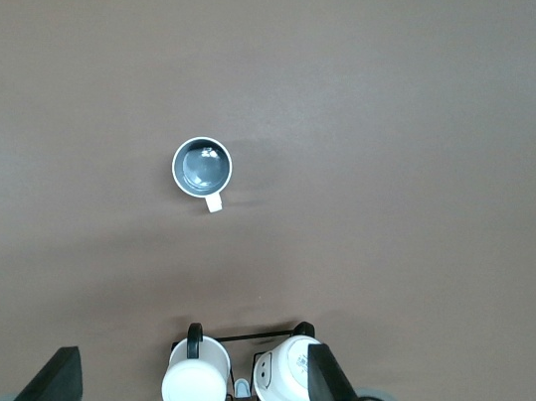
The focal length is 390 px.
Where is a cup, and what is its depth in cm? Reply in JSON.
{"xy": [201, 166], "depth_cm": 61.5}
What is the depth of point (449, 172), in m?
0.612
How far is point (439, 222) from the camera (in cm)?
62.2
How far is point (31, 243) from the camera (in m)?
0.646
